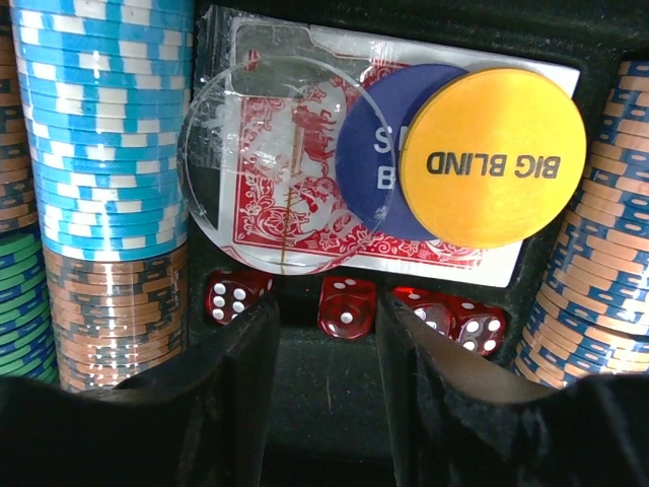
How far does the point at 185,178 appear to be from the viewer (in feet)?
0.395

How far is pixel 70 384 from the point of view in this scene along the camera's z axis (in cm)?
13.3

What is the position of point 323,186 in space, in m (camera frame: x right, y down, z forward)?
(0.000, -0.016, 0.122)

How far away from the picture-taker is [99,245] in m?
0.112

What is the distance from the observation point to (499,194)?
0.381ft

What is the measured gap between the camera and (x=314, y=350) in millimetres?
167

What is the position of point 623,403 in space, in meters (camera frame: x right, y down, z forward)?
(0.022, 0.012, 0.032)

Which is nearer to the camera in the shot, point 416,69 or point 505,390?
point 505,390

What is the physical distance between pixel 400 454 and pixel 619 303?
0.071 m

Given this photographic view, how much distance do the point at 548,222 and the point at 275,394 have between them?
12.0cm

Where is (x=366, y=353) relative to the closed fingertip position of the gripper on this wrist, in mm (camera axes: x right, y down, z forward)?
(15, 22, 18)

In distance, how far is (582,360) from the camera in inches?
4.92

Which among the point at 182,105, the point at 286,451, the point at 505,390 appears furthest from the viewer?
the point at 286,451

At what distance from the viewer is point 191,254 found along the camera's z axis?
135mm

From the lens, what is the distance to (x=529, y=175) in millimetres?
114

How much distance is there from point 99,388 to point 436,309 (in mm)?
106

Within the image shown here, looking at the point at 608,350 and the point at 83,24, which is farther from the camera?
the point at 608,350

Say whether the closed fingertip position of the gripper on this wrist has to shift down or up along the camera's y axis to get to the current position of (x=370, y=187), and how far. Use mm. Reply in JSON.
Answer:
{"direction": "up", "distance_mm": 35}

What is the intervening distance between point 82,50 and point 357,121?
0.064 metres

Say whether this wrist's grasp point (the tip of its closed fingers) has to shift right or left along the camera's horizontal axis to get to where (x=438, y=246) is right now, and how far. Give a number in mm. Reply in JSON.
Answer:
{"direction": "right", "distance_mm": 33}

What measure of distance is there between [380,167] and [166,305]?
0.073 meters

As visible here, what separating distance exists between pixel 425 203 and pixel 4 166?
113 mm

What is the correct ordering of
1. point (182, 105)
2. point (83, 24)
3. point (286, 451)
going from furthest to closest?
point (286, 451)
point (182, 105)
point (83, 24)

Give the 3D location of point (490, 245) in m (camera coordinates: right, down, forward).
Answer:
(0.047, 0.000, 0.122)

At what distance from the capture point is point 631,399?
32mm

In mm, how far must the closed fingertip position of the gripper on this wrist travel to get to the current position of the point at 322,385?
44

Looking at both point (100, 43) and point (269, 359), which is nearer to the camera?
point (100, 43)
